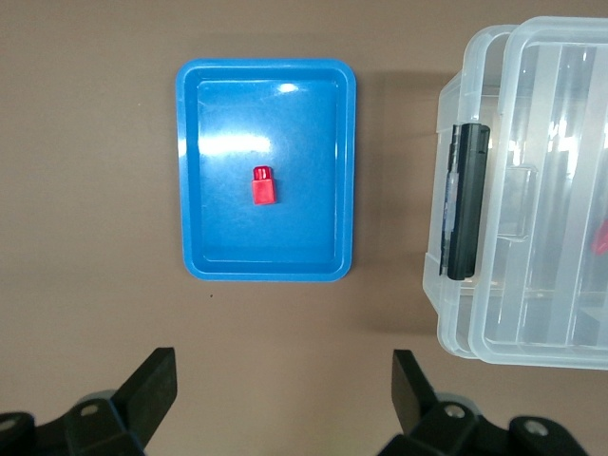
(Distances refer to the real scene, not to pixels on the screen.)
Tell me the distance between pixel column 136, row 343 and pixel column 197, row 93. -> roughly 17.0 inches
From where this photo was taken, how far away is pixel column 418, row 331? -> Looks like 24.7 inches.
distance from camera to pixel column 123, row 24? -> About 21.5 inches from the camera.
